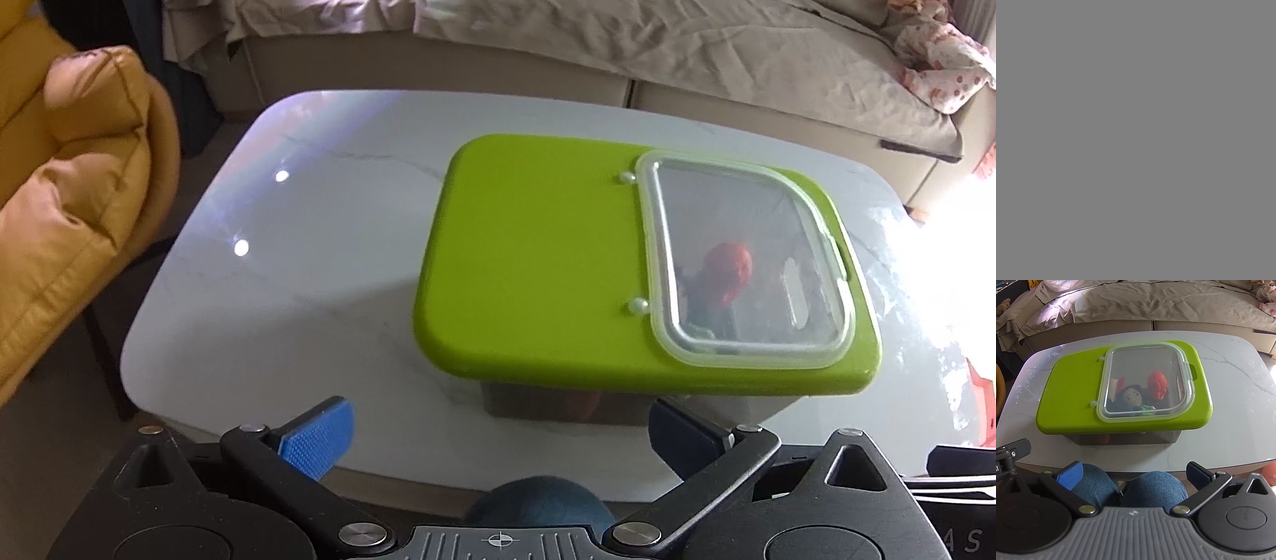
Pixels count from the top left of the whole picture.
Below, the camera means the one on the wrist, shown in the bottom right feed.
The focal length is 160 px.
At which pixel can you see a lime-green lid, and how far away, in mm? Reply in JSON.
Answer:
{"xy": [1073, 392], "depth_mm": 332}

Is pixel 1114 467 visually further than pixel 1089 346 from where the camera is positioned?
No

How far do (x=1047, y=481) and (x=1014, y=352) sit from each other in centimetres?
171.4

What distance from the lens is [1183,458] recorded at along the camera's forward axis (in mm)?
391

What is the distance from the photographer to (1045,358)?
0.670m

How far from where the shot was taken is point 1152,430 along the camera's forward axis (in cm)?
28.3

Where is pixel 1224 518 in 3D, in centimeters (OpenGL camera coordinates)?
(3.5, -3.8, -4.7)

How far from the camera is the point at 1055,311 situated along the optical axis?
0.907 m

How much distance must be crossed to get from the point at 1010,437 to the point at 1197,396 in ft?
2.129

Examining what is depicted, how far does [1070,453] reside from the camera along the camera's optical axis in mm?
432

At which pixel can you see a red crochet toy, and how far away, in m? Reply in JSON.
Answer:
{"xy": [1157, 385], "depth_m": 0.308}

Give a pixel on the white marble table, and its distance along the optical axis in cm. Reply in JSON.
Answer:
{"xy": [1241, 409], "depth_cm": 43.2}

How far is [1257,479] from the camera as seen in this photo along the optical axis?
71mm

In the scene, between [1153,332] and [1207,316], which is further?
[1207,316]

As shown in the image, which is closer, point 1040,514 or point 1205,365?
point 1040,514

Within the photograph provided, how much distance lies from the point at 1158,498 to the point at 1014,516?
0.237m

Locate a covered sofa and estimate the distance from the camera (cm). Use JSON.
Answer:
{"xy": [1155, 306], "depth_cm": 84.6}

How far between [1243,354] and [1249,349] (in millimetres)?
74

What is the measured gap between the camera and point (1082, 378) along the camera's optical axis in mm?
347

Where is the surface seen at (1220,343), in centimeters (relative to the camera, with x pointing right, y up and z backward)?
(37.1, 34.0, -58.3)

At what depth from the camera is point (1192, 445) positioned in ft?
1.329

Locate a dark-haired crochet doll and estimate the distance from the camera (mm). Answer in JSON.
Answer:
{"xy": [1132, 397], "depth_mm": 303}
